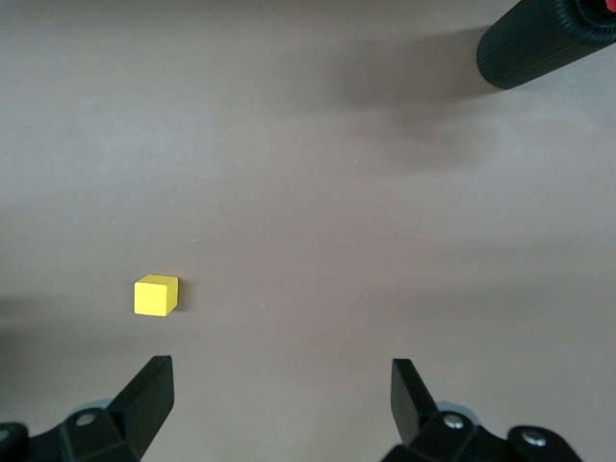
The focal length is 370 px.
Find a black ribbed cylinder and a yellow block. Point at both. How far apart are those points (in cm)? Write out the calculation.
Black ribbed cylinder: pixel (542, 36), depth ≈ 38.7 cm
Yellow block: pixel (155, 291), depth ≈ 55.1 cm
Difference in the image plane ≈ 55.7 cm
Depth difference = 55.1 - 38.7 = 16.4 cm
Distance = √(difference in the image plane² + depth difference²) = √(55.7² + 16.4²) = 58.1 cm
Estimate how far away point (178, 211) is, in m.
0.589
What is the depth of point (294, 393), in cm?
63.1
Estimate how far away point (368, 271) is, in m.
0.598
